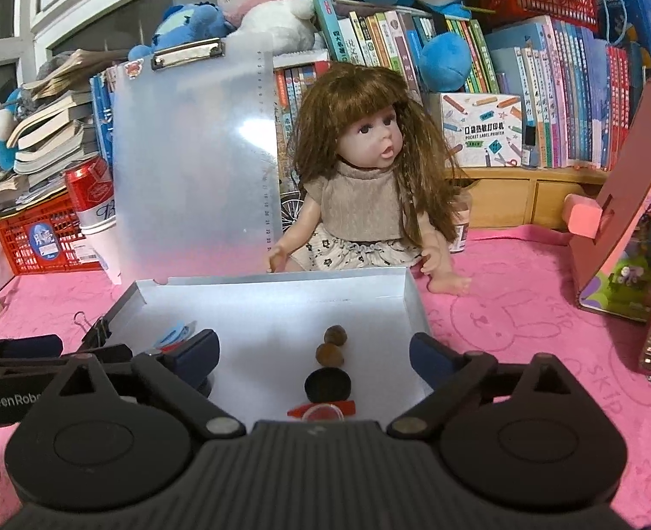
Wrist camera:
Q: distance camera point (274, 66)
In inches, please.
A: Point (274, 66) appears at a camera distance of 13.1 inches.
Q: Tell me by how much point (258, 162) is farther from the camera than point (509, 444). In inches, please.
A: The depth of point (258, 162) minus the depth of point (509, 444) comes out to 12.1 inches.
Q: Tell me the distance from the viewpoint to point (204, 125). In inches, please.
A: Measured from the camera, point (204, 125) is 13.6 inches away.
Q: Along the viewing direction, how far away is point (403, 39)? In inches, please.
A: The camera is separated from point (403, 39) by 13.7 inches.
